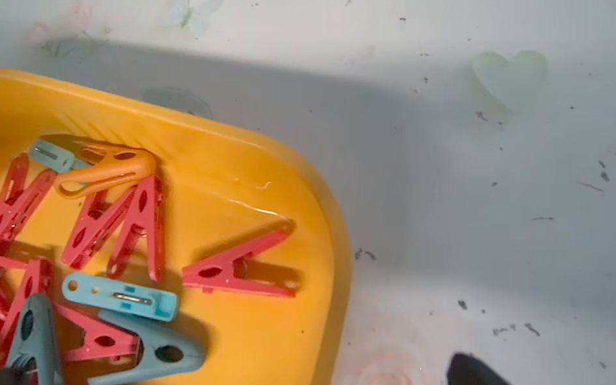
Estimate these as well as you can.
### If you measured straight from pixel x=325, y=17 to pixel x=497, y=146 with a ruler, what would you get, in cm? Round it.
12 cm

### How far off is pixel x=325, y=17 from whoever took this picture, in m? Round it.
0.27 m

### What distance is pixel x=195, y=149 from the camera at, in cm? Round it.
21 cm

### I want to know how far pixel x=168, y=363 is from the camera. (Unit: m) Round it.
0.22 m

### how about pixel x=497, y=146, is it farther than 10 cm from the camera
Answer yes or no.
yes

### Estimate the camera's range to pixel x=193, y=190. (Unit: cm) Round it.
25 cm

